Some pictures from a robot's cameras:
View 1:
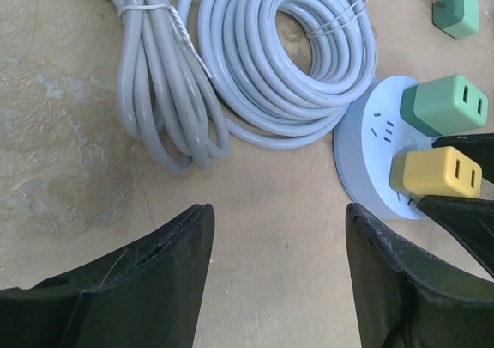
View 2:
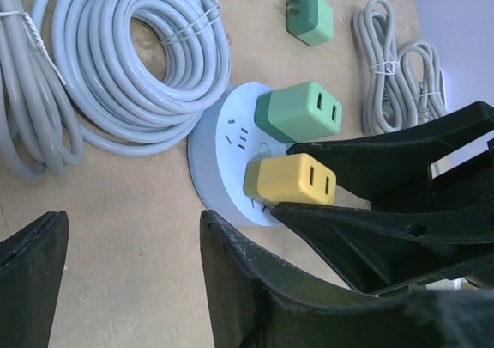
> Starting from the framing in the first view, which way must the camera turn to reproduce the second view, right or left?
right
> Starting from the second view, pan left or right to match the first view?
left
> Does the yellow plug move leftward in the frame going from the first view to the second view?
yes
